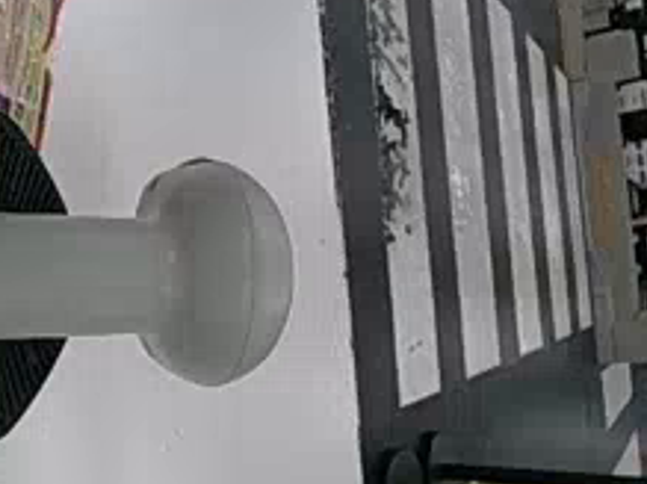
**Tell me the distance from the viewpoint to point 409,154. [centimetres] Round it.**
274 centimetres.

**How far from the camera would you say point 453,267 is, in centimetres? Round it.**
304 centimetres.

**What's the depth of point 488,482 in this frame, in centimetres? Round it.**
249 centimetres.

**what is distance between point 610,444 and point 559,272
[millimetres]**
2224 millimetres.

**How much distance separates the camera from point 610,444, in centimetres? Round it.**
615 centimetres.

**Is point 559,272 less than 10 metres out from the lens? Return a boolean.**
True

